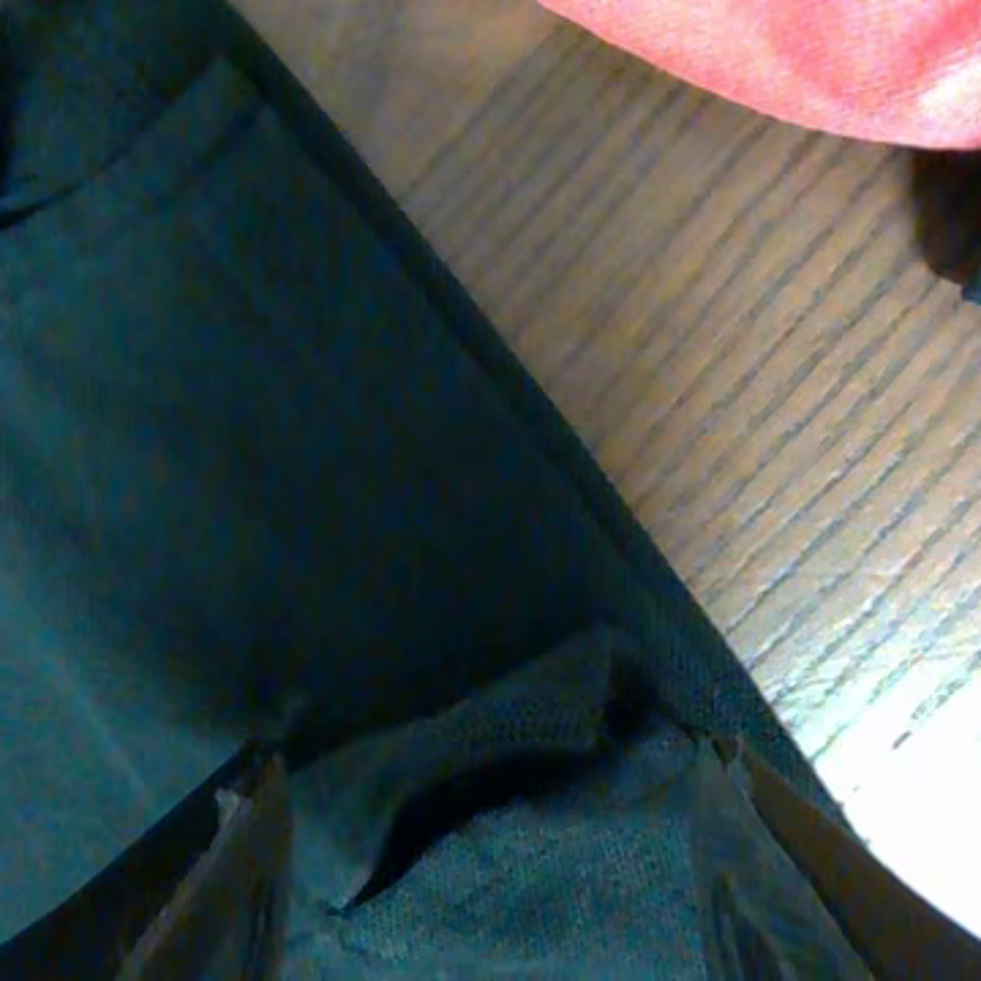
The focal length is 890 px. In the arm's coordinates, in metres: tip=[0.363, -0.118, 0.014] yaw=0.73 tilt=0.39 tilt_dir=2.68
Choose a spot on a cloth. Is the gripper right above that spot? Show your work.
Cloth: at (919, 72)
Where the gripper would land: (507, 747)
Offset right in the image ≈ 0.043 m
Offset up in the image ≈ 0.077 m
Image right, in the arm's axes = (cos(yaw), sin(yaw)) = (cos(0.73), sin(0.73)) = (0.745, 0.667)
Image up, in the arm's axes = (-sin(yaw), cos(yaw)) = (-0.667, 0.745)
Move = offset right × image right + offset up × image up = 0.043 × (0.745, 0.667) + 0.077 × (-0.667, 0.745) = (-0.019, 0.086) m
New position = tip + move = (0.363, -0.118) + (-0.019, 0.086) = (0.344, -0.032) m
Distance to move = √((-0.019)² + 0.086²) = 0.088 m
Lined up (within 0.02 m)? 0.088 ≥ 0.02, so no
